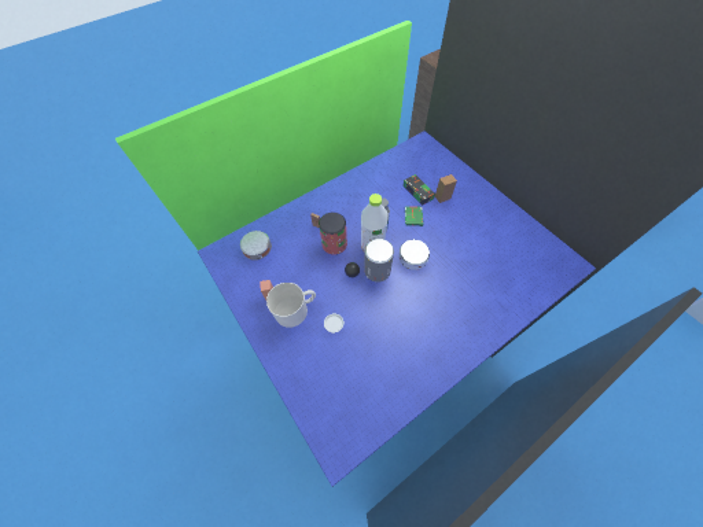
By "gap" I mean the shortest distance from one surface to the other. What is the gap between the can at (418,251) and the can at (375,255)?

3.3 cm

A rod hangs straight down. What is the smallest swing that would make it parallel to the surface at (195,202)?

0°

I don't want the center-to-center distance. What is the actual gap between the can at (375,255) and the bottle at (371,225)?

1.4 cm

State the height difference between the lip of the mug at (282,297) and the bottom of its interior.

7.9 cm

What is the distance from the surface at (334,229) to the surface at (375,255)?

13.4 cm

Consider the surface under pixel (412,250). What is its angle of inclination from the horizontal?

0°

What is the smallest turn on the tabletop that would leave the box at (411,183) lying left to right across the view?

57°

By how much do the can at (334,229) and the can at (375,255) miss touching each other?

7.8 cm

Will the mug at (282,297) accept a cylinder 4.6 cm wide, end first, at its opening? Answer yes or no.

yes

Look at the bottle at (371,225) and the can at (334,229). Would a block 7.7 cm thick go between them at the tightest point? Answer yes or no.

no

